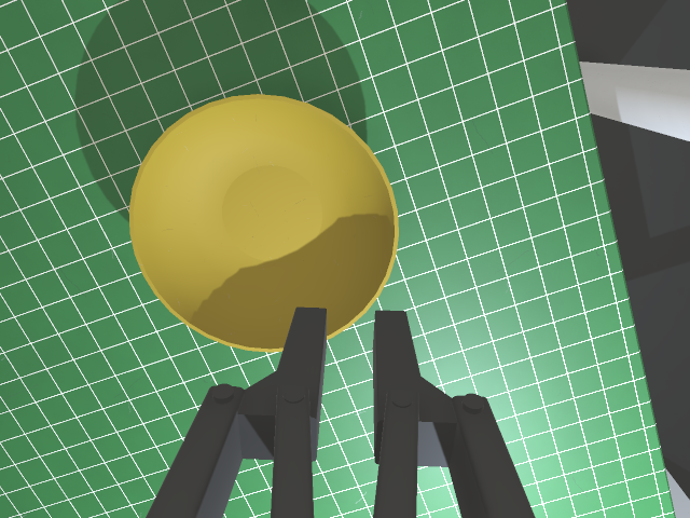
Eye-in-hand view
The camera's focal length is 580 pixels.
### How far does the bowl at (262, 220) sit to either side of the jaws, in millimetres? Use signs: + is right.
-76

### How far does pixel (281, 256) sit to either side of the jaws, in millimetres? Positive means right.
-61

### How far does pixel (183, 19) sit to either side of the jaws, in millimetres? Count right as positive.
-127

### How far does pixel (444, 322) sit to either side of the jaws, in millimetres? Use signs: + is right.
76

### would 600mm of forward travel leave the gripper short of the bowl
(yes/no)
no

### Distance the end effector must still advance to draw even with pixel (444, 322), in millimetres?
274

